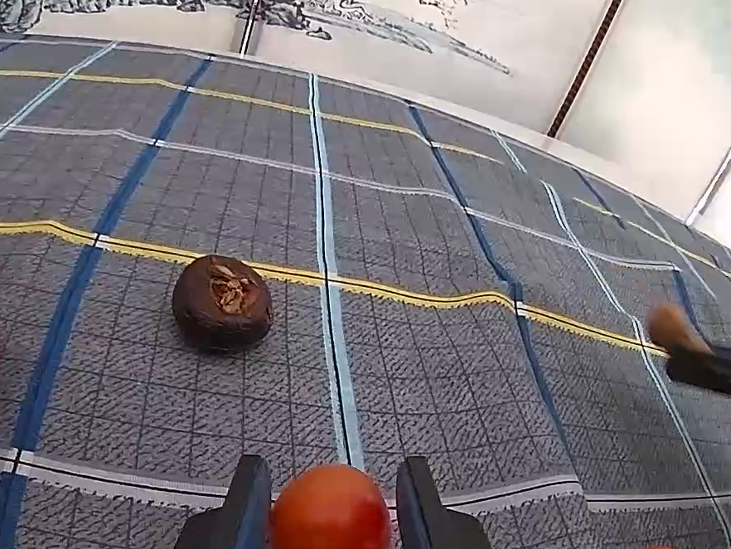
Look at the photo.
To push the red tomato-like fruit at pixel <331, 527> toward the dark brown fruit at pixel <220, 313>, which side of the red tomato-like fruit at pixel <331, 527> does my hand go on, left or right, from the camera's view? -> Right.
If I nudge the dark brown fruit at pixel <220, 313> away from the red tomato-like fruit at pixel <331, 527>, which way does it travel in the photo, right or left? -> Left.
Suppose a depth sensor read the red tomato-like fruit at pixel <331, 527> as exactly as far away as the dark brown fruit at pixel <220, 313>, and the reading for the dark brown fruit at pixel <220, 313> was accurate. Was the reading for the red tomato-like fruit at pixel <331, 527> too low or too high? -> Too high.
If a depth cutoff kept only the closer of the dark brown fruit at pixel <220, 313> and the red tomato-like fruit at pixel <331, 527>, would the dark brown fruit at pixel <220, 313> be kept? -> No.
